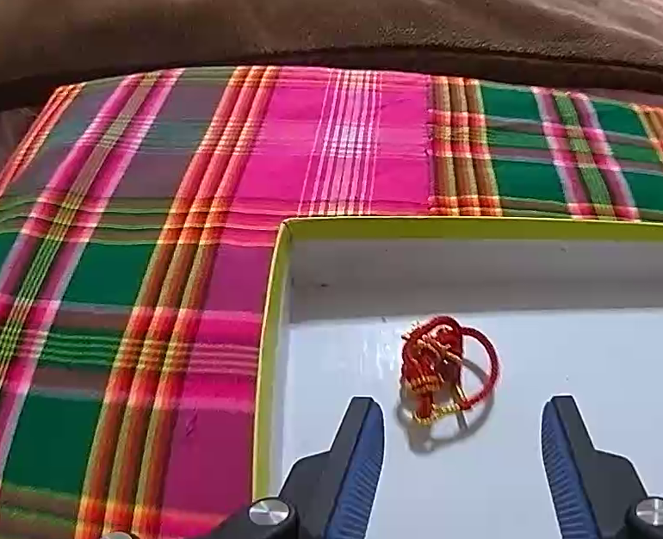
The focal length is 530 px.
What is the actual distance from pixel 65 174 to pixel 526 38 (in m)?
0.529

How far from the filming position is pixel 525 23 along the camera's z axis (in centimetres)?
56.6

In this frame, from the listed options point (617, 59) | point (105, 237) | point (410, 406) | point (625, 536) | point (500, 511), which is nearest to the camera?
point (625, 536)

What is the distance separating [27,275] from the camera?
21.6 cm

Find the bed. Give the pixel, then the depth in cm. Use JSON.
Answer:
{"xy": [387, 0], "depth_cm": 57.5}

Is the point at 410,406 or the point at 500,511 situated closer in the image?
the point at 500,511

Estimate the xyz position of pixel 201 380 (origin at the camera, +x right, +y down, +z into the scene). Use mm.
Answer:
(-48, 39, 186)

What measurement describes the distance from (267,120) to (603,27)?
1.705 feet

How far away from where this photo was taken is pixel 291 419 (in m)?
0.174

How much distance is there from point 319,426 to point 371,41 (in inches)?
19.74

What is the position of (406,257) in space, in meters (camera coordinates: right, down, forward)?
(0.028, -0.004, 0.198)

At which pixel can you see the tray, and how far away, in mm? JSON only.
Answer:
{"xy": [542, 230], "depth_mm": 191}

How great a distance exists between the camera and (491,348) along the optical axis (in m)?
0.175

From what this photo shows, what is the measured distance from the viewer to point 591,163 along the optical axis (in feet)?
0.873

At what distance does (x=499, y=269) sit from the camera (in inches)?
7.84

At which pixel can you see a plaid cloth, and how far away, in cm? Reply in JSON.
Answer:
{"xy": [129, 275], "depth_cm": 21.8}

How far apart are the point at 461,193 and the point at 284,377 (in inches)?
5.06

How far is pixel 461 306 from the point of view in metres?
0.200

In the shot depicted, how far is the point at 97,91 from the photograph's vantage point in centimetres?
31.5
